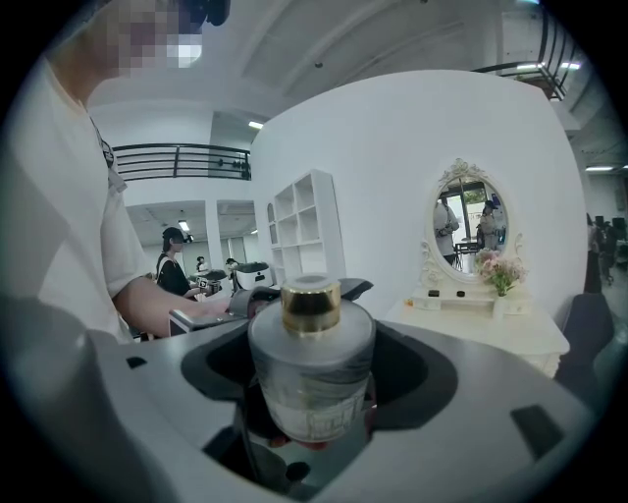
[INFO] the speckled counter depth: Not visible
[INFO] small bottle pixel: x=312, y=378
